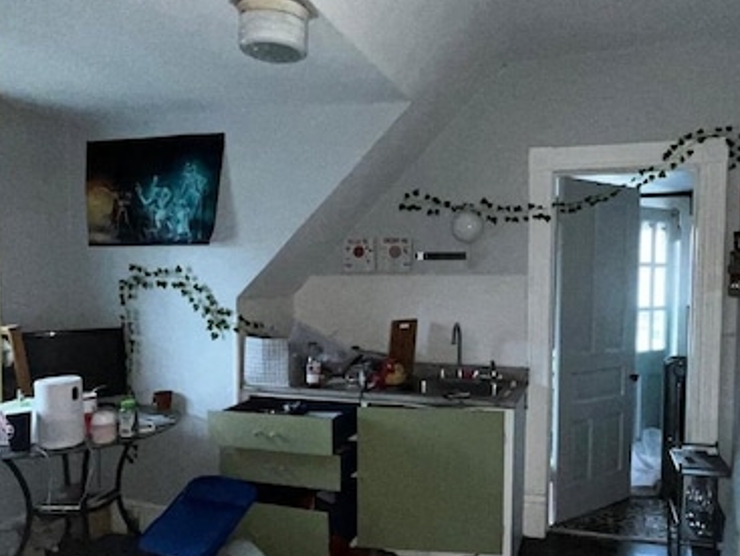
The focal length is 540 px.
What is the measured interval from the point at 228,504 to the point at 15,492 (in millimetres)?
1329

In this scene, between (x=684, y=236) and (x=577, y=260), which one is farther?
(x=684, y=236)

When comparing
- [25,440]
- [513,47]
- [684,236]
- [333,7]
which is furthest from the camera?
[684,236]

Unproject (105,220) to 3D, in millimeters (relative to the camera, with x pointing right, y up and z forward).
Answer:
(-1296, 276, 2945)

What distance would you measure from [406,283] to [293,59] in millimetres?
1631

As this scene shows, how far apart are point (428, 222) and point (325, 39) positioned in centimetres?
136

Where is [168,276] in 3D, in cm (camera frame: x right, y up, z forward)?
(-98, -1, 288)

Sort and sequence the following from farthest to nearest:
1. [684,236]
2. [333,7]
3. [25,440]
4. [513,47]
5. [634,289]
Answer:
[684,236]
[634,289]
[513,47]
[25,440]
[333,7]

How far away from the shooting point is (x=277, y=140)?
2642 mm

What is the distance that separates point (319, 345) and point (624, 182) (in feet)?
7.10

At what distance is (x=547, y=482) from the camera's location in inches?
107

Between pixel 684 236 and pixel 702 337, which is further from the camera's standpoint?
pixel 684 236

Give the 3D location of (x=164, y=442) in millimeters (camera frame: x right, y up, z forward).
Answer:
(-1029, -852, 2898)

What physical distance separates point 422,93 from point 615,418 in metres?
2.18

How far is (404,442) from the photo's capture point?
7.67 feet

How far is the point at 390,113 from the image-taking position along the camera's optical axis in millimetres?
2412

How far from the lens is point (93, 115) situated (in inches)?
114

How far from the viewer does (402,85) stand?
2.18 m

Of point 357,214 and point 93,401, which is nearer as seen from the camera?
point 93,401

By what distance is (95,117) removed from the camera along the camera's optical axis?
293 cm

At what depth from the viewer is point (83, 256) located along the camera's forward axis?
3.05 metres

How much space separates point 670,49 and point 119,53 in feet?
7.80

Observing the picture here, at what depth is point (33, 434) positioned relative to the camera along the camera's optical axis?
2.18m
